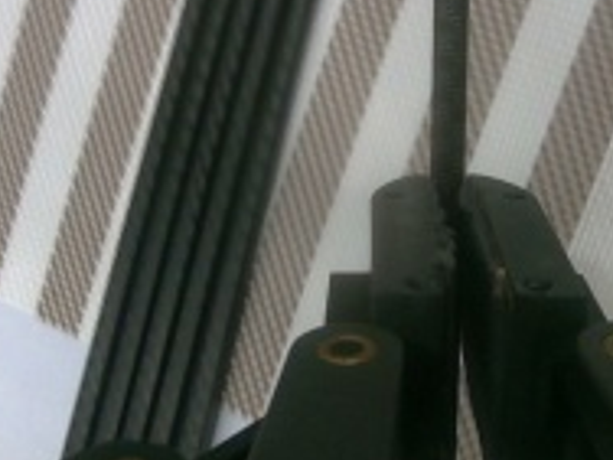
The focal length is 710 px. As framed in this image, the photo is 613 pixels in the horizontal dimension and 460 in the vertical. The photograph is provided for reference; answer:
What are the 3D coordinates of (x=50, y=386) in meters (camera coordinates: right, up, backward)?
(-0.057, -0.035, -0.170)

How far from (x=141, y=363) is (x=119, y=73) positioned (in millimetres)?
62

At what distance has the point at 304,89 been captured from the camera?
142 mm

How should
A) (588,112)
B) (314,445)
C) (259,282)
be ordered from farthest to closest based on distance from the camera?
(259,282)
(588,112)
(314,445)

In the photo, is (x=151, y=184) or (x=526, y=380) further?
(x=151, y=184)

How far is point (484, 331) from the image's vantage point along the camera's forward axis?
0.265ft

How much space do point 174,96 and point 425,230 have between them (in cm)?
7.6

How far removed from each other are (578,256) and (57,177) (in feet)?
0.367

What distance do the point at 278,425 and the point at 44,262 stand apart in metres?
0.119

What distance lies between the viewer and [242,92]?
0.142 meters

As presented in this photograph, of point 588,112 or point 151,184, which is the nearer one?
point 588,112

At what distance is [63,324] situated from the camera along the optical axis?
167 millimetres

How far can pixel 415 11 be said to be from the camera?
13.3 cm

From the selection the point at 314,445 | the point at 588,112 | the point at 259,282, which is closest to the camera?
the point at 314,445

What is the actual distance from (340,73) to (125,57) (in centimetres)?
4.7

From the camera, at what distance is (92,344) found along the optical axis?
16.2cm

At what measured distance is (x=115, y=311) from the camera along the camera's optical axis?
0.158m

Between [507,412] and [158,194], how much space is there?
0.315ft

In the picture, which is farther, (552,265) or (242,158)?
(242,158)

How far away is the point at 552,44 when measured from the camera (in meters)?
0.127

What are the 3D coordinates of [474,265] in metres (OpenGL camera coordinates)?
(0.021, -0.004, -0.087)

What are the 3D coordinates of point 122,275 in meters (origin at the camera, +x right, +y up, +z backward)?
(-0.039, -0.009, -0.157)

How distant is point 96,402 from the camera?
0.163m
